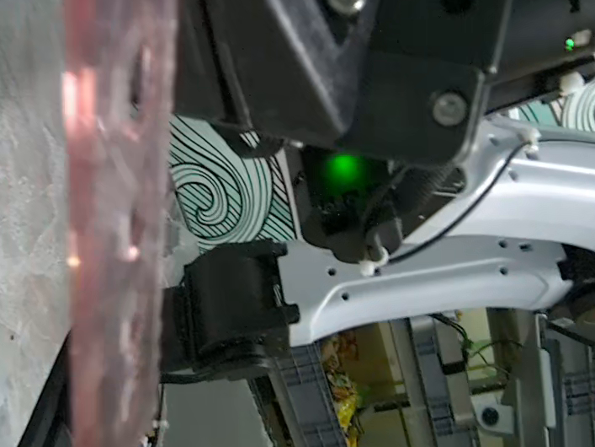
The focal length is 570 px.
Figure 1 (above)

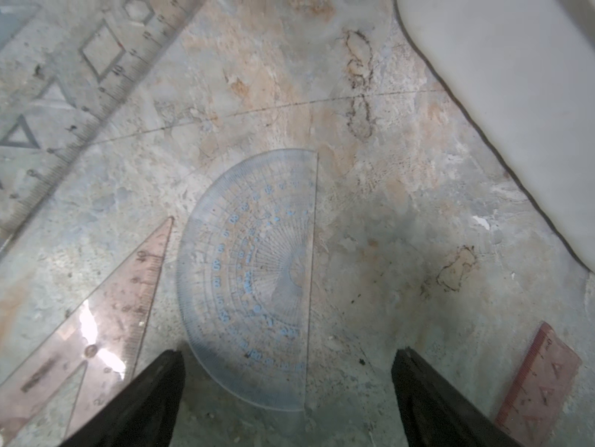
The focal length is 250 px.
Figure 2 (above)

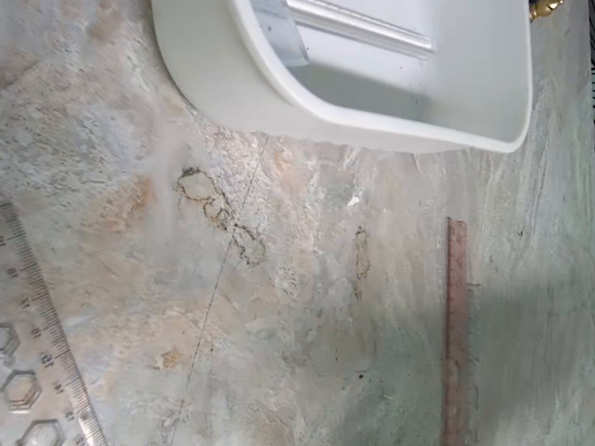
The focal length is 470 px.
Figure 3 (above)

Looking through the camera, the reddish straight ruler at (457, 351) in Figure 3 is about three hundred sixty millimetres away.
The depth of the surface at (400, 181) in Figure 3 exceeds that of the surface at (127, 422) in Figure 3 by one hundred forty-eight millimetres.
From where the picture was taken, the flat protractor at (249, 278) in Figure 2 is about one hundred eight millimetres away.
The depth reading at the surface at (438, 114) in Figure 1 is one hundred twenty-eight millimetres.
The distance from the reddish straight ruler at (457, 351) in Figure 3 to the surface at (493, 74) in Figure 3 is one hundred eighty-four millimetres.
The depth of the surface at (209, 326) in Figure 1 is four hundred seventeen millimetres.
